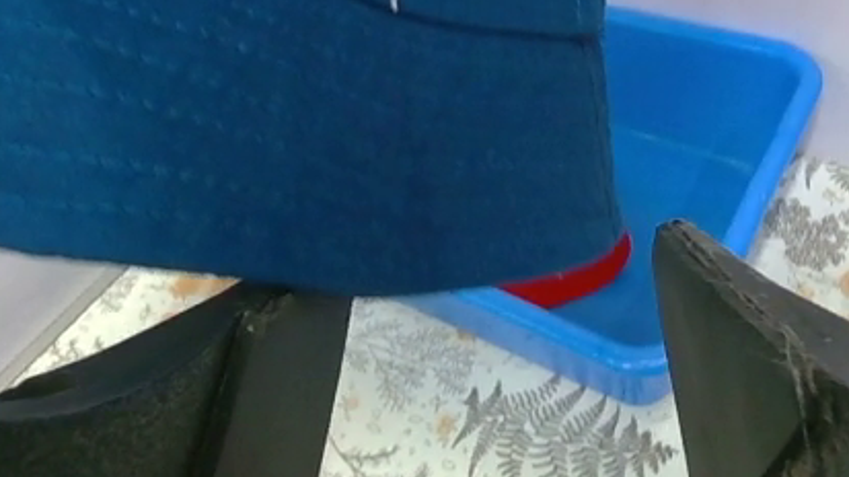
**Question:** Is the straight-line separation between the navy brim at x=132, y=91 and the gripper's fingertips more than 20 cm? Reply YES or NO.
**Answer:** NO

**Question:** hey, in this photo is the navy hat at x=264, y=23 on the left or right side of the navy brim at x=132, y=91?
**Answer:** right

